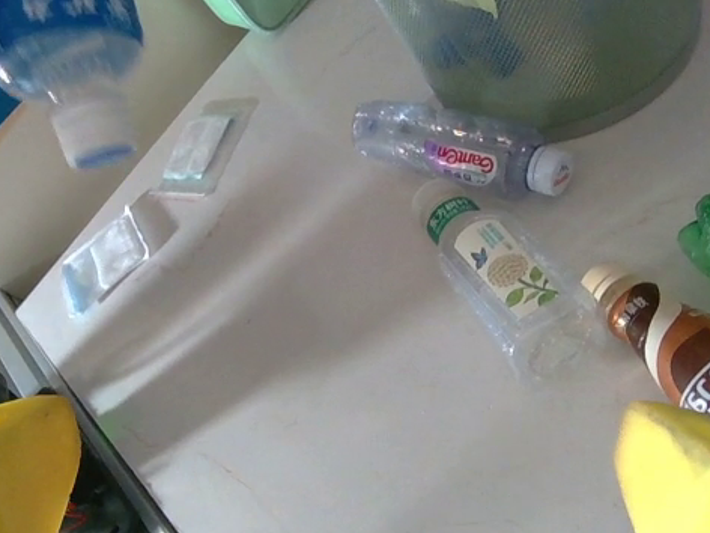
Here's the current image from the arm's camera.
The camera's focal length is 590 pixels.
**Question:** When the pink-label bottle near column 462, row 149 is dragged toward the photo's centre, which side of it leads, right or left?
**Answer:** left

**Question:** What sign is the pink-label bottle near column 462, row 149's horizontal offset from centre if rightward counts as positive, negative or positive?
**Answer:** positive

